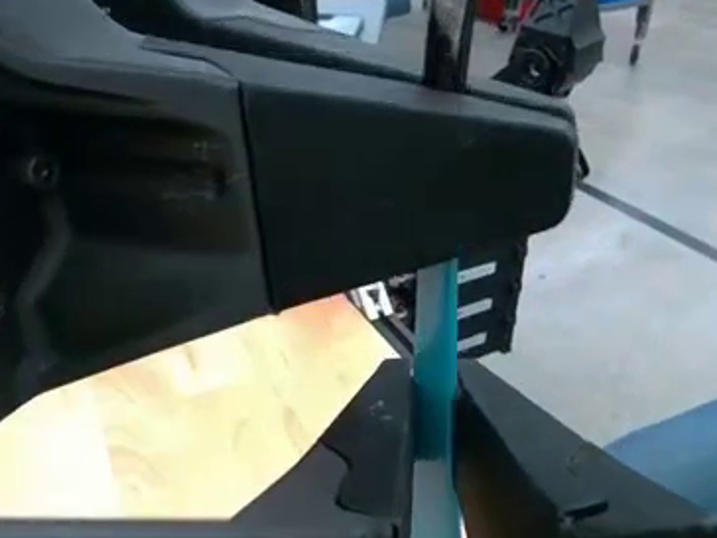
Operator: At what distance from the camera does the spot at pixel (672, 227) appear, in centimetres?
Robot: ~225 cm
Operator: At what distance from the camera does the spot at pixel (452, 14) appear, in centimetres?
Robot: ~6 cm
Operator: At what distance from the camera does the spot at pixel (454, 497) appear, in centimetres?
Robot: ~9 cm
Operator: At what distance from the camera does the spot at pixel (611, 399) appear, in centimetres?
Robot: ~153 cm
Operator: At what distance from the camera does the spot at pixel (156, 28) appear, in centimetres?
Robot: ~9 cm
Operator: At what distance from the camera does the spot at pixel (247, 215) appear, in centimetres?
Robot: ~7 cm
